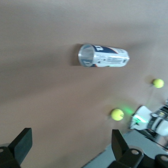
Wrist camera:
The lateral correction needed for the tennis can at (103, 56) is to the right.
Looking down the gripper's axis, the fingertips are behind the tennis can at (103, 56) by 11.8in.
